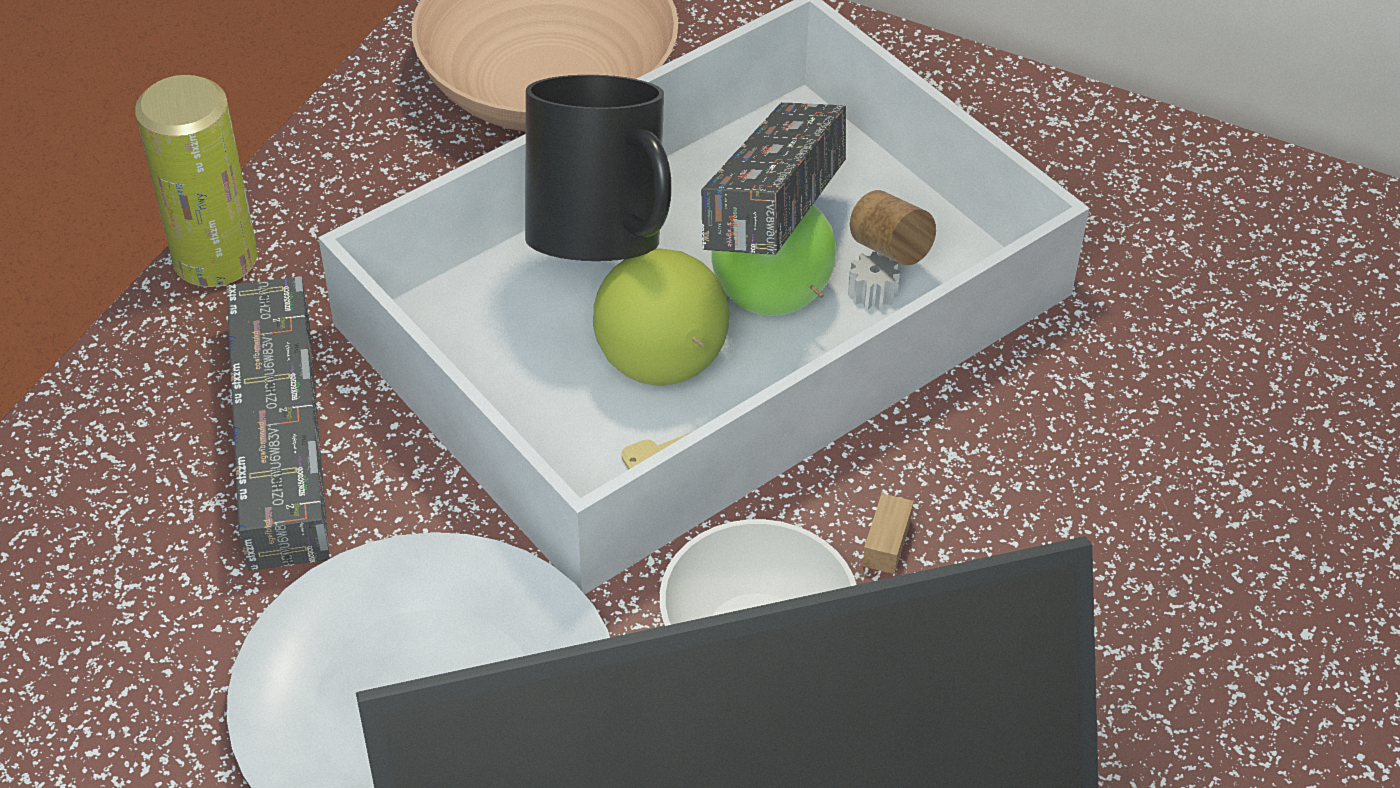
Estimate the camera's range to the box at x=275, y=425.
Roughly 1.22 metres from the viewpoint.
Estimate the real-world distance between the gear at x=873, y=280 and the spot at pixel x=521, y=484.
My estimate is 0.27 metres.
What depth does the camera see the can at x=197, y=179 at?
It's 1.27 metres away.
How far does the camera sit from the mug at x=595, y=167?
1.22 metres from the camera.
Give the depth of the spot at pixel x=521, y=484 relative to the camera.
The camera is 1.18 metres from the spot at pixel x=521, y=484.
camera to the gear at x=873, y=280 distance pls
That's 1.32 metres.
